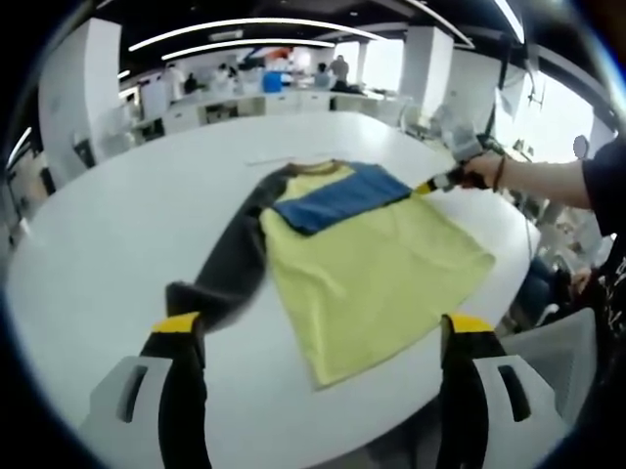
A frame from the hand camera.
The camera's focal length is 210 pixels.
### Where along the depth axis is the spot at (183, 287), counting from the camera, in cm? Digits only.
21.6

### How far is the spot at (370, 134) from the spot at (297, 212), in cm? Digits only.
60.9

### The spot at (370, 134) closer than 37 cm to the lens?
no

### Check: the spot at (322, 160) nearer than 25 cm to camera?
no

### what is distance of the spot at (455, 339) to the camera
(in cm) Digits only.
7.2

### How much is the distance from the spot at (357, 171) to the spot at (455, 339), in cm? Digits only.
45.2

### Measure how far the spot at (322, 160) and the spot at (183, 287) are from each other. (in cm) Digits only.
43.9

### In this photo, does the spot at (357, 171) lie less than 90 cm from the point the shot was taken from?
yes

